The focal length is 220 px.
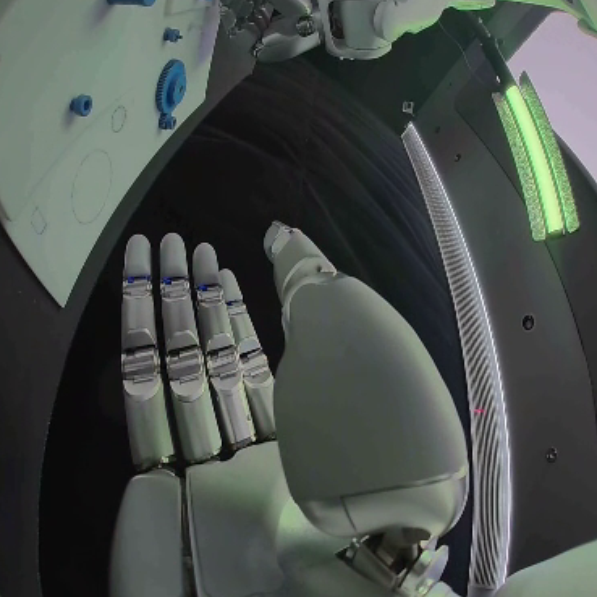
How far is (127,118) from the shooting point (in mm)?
161

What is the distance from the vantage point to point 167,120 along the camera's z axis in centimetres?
23.4

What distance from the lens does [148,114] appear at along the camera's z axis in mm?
196

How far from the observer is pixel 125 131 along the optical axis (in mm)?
169

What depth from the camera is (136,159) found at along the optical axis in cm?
21.6

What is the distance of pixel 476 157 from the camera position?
1.542 m

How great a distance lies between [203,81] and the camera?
0.995 feet
